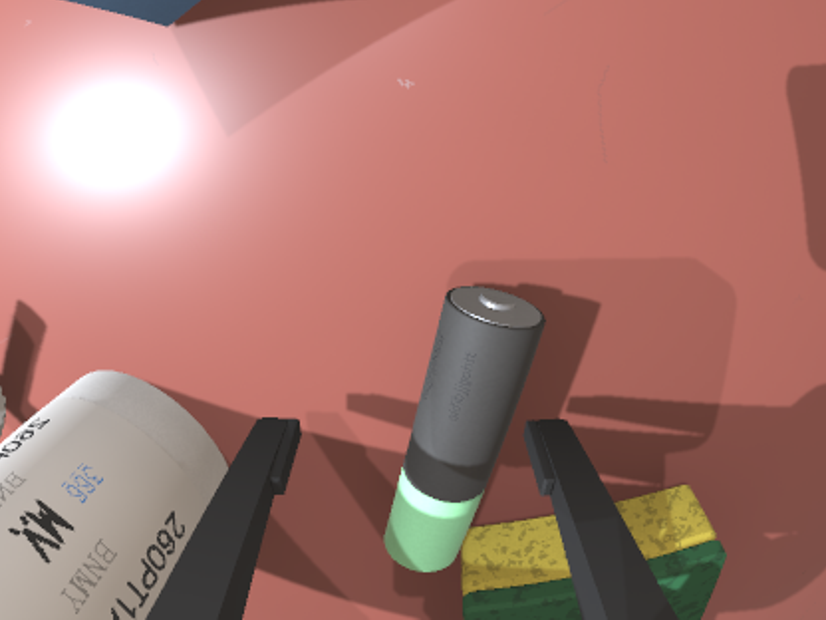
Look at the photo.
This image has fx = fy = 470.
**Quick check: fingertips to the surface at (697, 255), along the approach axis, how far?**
1.0 cm

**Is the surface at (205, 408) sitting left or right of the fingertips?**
Left

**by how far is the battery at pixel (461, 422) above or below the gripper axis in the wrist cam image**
Up: 0.7 cm

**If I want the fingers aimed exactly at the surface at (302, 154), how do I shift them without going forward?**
Left: 2.0 cm, up: 5.0 cm

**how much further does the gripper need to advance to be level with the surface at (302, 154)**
1.7 cm

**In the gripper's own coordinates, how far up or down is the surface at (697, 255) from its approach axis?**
Up: 3.2 cm

